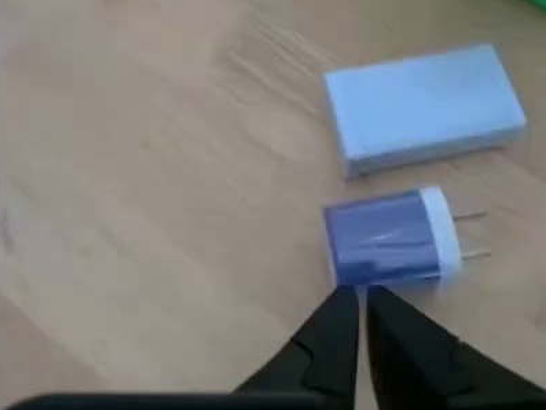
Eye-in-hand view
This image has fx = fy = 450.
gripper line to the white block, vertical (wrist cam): 4.1 centimeters up
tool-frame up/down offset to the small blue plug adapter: 1.0 centimeters up
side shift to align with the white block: 2.5 centimeters right
